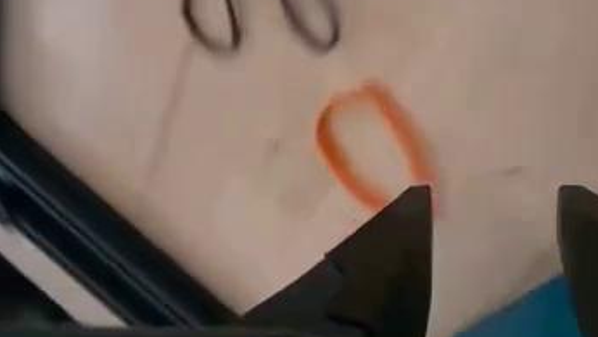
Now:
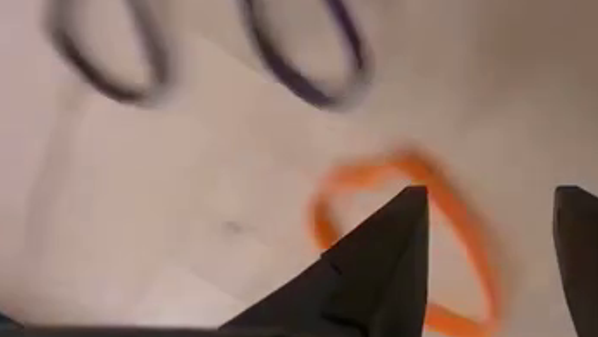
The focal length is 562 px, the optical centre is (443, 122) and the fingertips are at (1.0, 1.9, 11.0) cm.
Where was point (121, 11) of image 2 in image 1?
out of view
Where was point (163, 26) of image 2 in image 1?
[239, 10]
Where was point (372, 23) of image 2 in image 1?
[344, 0]
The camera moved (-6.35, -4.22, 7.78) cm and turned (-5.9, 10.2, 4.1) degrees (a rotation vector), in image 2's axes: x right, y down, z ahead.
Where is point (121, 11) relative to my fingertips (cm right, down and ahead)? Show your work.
Same point in image 1: out of view, so can't triangulate
Estimated depth ≈ 13.8 cm
Right of the camera = (x − centre x) × depth ÷ focal length = (121 − 443) × 13.8 ÷ 562 = -7.9 cm
Down from the camera = (y − centre y) × depth ÷ focal length = (11 − 122) × 13.8 ÷ 562 = -2.7 cm
From the fingertips = (right, down, depth) − fingertips = (-7.9, -2.7, 13.8) − (1.0, 1.9, 11.0) = (-8.9, -4.6, 2.8) cm
If I closed now, would that point be between the fingertips? no
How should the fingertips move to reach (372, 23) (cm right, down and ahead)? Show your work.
Same point in image 1: (344, 0)
Lens distortion: small
With the camera's turn undone = (344, 0) rotated by (5.9, -10.2, -4.1) degrees = (220, -59)
Parallax in x = 220 − 372 = -152 px
Pixels from centre = 220 − 443 = -223 px
Depth = (focal length × move right − pixels from centre × move ahead) ÷ parallax = (562 × (-6.35) − (-223) × 7.78) ÷ (-152) = (-3568.7 − (-1734.94)) ÷ (-152) = -1833.76 ÷ (-152) = 12.1 cm
Right of the camera = (x − centre x) × depth ÷ focal length = (372 − 443) × 12.1 ÷ 562 = -1.5 cm
Down from the camera = (y − centre y) × depth ÷ focal length = (23 − 122) × 12.1 ÷ 562 = -2.1 cm
From the fingertips = (right, down, depth) − fingertips = (-1.5, -2.1, 12.1) − (1.0, 1.9, 11.0) = (-2.5, -4.0, 1.1) cm
If I closed now, would that point be between the fingertips? no
